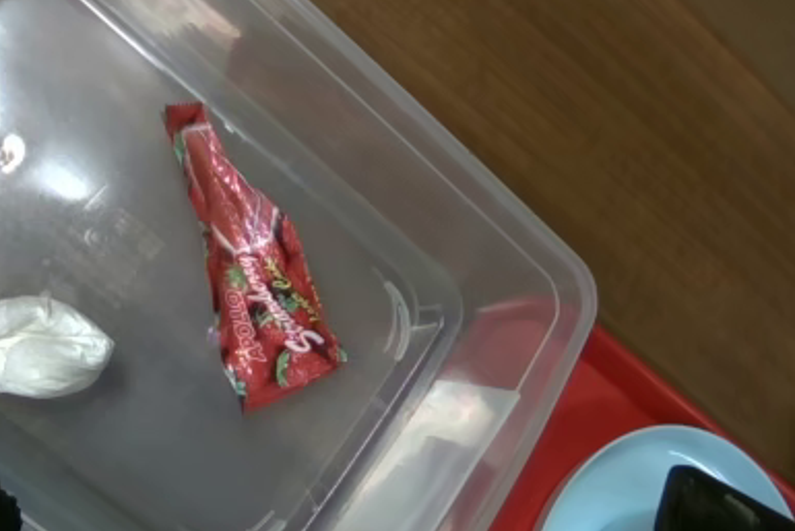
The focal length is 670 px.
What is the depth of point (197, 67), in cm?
31.2
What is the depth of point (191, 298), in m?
0.299
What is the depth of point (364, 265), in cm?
32.8
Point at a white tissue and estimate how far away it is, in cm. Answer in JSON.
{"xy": [36, 348], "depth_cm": 24.6}
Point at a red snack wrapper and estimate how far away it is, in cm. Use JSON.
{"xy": [279, 344], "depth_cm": 29.6}
